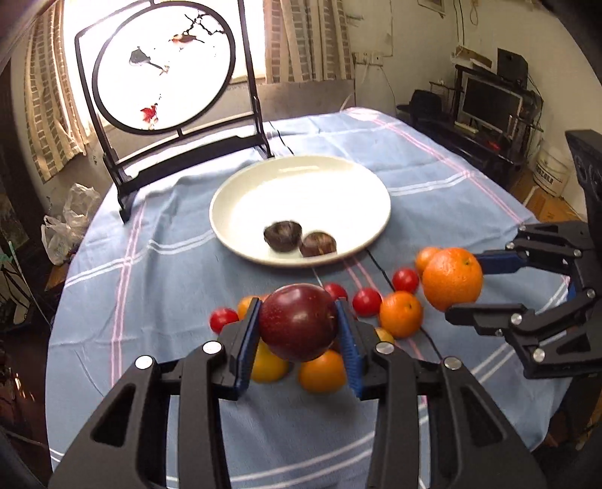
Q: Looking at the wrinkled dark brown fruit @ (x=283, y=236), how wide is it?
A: That'd be about 0.043 metres.
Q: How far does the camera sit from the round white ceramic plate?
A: 0.355 metres.
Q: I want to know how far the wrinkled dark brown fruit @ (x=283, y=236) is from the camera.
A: The depth is 0.267 metres.
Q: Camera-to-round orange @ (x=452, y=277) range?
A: About 0.116 metres.
